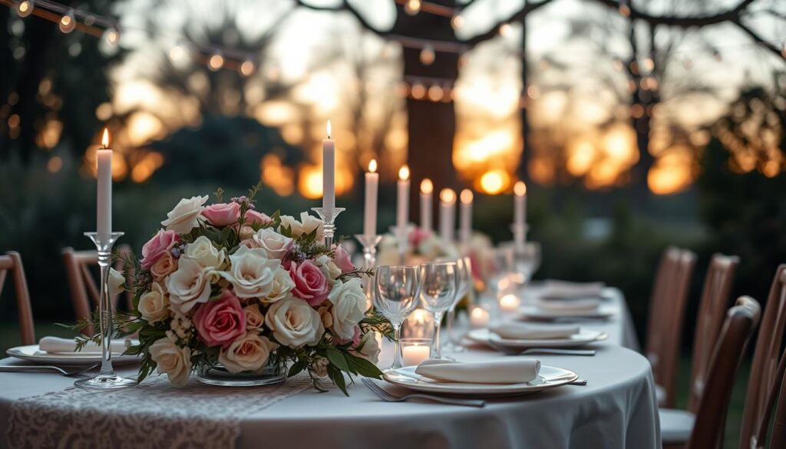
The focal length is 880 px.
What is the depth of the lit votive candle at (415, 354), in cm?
209.6
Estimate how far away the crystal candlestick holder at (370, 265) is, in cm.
207.2
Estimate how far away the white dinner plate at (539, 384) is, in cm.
148.1
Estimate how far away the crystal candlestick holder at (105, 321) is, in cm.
157.9
